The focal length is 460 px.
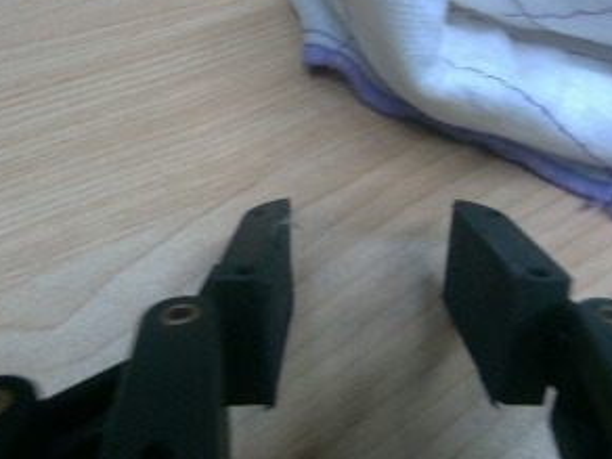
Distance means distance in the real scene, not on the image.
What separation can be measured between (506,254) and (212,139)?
0.295ft

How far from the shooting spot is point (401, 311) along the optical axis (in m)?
0.11

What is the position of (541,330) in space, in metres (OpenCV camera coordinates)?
(0.036, 0.015, 0.067)

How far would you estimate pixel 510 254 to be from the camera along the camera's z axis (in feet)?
0.23

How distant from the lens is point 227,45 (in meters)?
0.15

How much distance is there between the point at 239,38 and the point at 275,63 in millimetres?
17

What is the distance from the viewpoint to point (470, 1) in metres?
0.11

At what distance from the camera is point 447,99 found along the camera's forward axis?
98mm

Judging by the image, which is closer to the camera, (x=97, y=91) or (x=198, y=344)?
(x=198, y=344)

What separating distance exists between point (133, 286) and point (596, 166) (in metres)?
0.12

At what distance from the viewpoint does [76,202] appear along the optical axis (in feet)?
0.41

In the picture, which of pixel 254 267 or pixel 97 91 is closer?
pixel 254 267

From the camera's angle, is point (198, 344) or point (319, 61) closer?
point (198, 344)

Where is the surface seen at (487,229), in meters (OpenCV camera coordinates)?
(0.032, 0.000, 0.079)

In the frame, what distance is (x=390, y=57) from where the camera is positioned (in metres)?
0.10

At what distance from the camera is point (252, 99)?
0.456 feet
